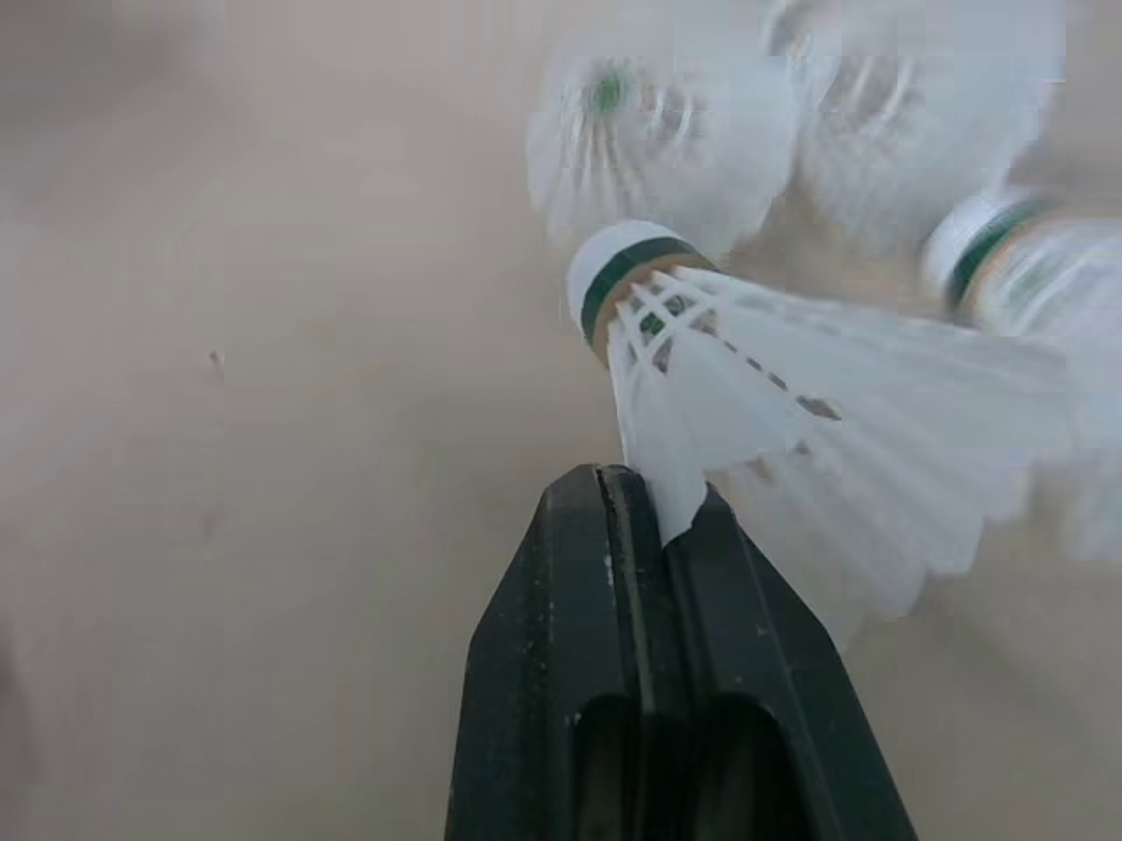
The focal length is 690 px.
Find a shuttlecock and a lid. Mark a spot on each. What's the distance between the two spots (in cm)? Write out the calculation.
Shuttlecock: at (758, 381), depth: about 8.8 cm
Lid: at (987, 218), depth: about 14.1 cm
Gap in the image plane: about 7.3 cm
Depth gap = 14.1 - 8.8 = 5.3 cm
Straight-line distance = sqrt(gap in the image plane^2 + depth gap^2) = sqrt(7.3^2 + 5.3^2) = 9.0 cm
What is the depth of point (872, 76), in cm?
15.9
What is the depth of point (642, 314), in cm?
10.3
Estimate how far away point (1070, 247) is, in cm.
12.5
